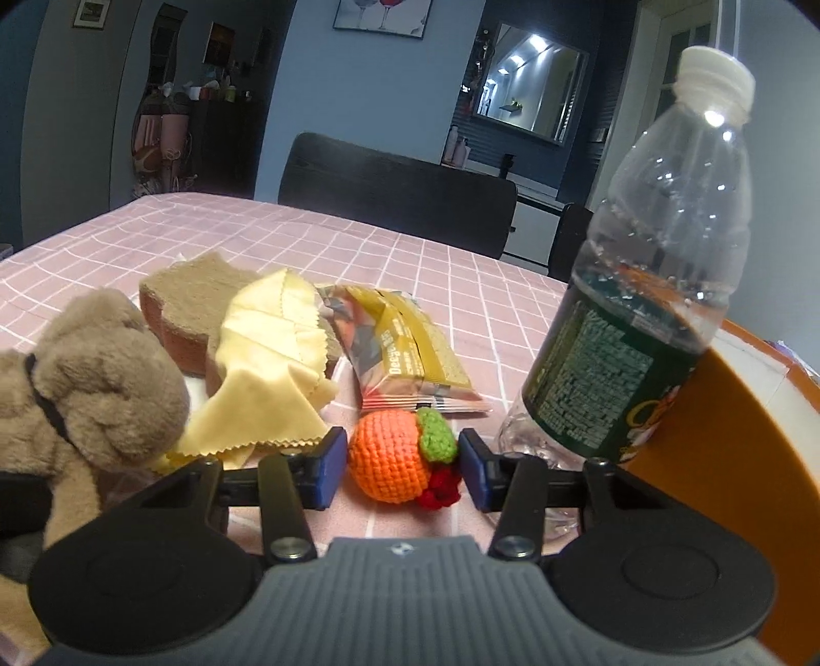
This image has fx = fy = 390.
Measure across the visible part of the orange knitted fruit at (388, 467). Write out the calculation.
Physical size ~ 3.9 cm
Edges: (374, 412), (398, 503)
Size in the image = sqrt((398 - 374)**2 + (503 - 412)**2) = 94 px
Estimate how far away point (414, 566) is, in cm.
5.0
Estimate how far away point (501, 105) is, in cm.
198.6
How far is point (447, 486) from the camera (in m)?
0.143
